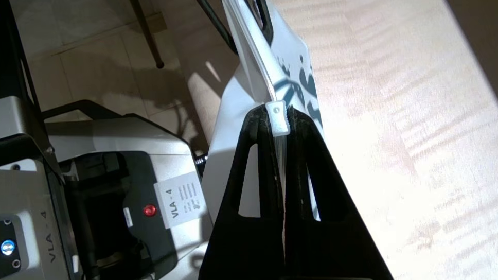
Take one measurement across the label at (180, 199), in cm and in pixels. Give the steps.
Actual size ≈ 10.0 cm
Edge pixels: (174, 177), (187, 221)
Apparent size = √((187 − 174)² + (221 − 177)²) = 46 px
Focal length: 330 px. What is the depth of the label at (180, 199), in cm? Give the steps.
Distance from the camera = focal length × actual size ÷ apparent size = 330 × 10.0 ÷ 46 = 71.7 cm
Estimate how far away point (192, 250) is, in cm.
70.8
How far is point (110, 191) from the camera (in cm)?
75.3
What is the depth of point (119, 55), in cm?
105.9
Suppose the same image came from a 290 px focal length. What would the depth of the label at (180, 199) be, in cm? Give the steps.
Distance from the camera = focal length × actual size ÷ apparent size = 290 × 10.0 ÷ 46 = 63.0 cm
